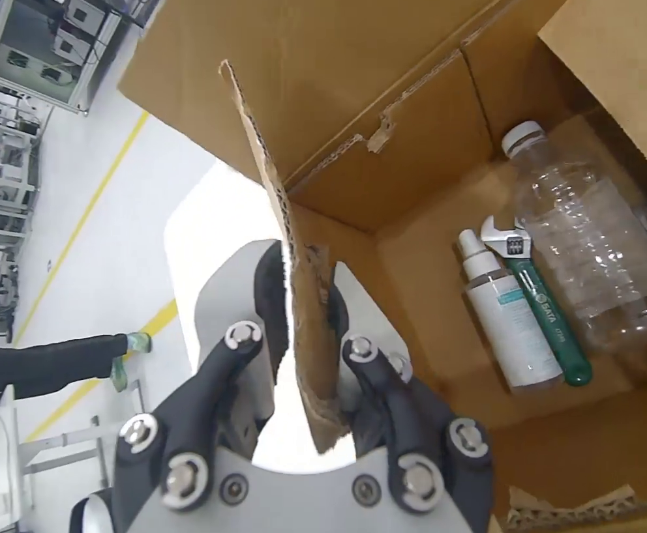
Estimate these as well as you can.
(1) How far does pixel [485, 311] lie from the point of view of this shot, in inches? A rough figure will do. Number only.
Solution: 10
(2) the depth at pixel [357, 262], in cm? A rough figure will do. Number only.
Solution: 29
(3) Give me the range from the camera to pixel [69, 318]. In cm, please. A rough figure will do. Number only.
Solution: 244
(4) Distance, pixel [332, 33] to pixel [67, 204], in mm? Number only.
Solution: 3578
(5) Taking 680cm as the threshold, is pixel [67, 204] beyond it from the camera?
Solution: No
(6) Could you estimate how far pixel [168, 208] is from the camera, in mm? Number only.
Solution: 1711
